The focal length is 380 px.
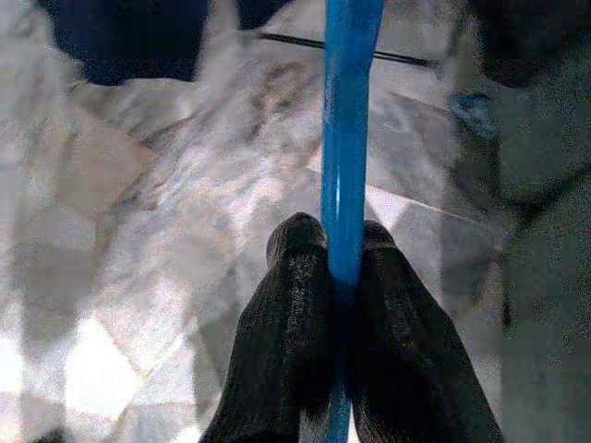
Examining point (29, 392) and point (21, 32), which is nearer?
point (29, 392)

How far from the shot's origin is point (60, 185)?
841 millimetres

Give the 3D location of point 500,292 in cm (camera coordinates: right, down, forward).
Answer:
(44.8, 16.6, 81.5)

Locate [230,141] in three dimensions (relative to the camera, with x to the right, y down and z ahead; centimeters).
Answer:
(-15.7, -18.0, 89.6)

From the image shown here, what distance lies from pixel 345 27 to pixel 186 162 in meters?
0.852

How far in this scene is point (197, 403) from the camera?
686 millimetres

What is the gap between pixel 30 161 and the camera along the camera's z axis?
85.6 cm

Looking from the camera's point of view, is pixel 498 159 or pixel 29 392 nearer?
pixel 29 392

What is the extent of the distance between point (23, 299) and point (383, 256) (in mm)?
889

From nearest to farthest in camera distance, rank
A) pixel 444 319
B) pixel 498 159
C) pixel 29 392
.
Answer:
pixel 444 319 → pixel 29 392 → pixel 498 159

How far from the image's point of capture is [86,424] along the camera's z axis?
667 millimetres

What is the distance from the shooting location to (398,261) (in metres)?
0.074

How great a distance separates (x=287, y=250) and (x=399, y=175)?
2.806 feet

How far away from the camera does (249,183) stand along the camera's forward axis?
85.7 centimetres

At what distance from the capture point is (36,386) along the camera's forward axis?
26.97 inches

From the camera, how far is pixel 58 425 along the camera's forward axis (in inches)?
26.17

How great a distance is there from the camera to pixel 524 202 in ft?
2.638

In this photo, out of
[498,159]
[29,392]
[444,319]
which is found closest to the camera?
[444,319]

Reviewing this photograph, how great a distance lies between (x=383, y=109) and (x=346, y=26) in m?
0.947

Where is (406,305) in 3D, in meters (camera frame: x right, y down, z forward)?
(0.019, 0.015, 0.064)

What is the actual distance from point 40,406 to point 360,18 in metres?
0.860

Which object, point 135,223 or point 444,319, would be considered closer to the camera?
point 444,319

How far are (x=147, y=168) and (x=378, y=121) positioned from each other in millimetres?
571
